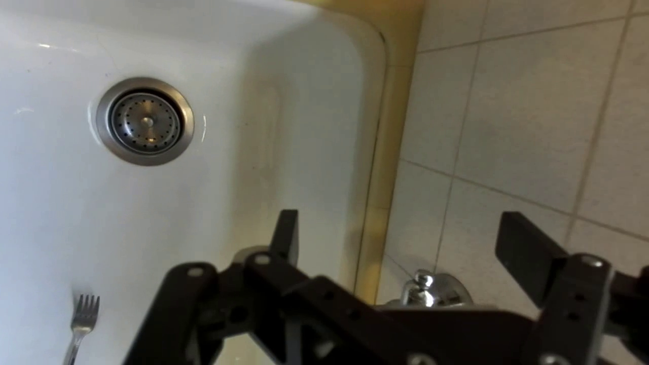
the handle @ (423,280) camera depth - 21.3 cm.
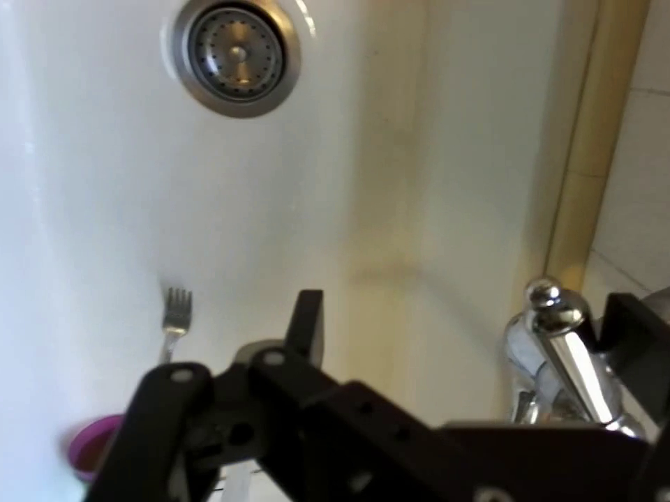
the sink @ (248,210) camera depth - 52.2 cm.
